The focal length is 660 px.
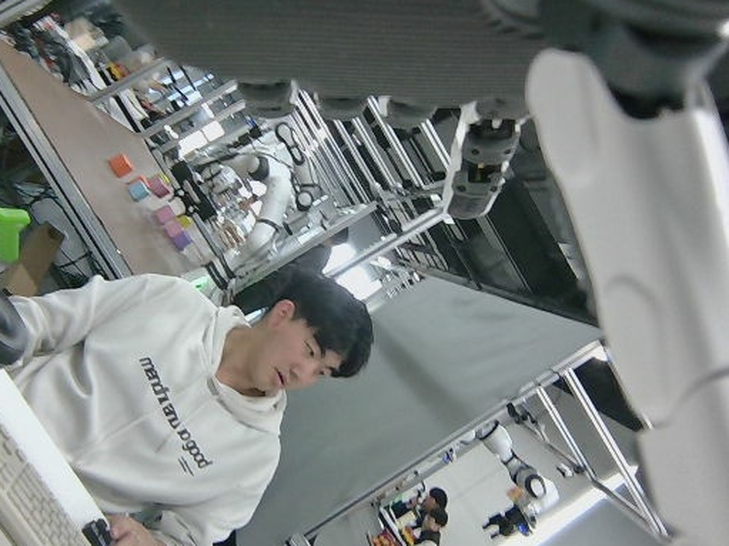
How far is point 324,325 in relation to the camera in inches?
49.52

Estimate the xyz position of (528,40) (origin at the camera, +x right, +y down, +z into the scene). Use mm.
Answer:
(22, -31, 88)

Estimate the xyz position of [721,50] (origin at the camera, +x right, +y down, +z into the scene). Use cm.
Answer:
(3.9, -2.4, 7.3)

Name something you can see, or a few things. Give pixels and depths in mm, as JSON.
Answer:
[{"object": "seated person", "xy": [176, 418], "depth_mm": 1273}]

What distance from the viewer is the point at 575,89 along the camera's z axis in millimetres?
79

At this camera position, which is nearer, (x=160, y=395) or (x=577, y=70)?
(x=577, y=70)

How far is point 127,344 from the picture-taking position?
1278 mm

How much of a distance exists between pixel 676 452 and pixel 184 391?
4.259ft

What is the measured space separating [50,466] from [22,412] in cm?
8.7

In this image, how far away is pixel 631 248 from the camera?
7.8 centimetres

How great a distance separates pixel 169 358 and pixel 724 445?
1.308m

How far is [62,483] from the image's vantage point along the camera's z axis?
3.018 feet

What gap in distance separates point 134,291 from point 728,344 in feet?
4.510

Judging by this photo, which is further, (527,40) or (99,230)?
(99,230)

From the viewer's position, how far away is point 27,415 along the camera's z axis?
93.9 cm

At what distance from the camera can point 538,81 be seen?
83 mm

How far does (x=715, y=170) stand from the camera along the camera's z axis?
0.074m

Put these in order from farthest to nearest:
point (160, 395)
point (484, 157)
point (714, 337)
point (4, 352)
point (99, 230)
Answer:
1. point (99, 230)
2. point (160, 395)
3. point (4, 352)
4. point (484, 157)
5. point (714, 337)
